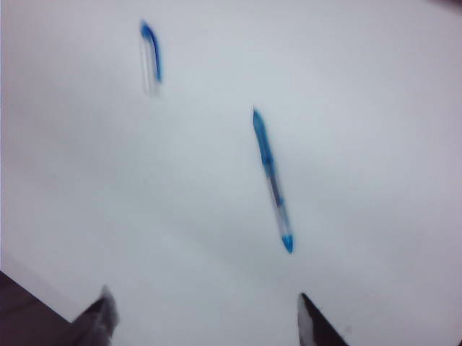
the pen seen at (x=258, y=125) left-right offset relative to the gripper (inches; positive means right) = 1
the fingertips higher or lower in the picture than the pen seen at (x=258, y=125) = lower
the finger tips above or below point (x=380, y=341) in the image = above
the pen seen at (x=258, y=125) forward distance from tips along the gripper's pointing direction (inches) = 9
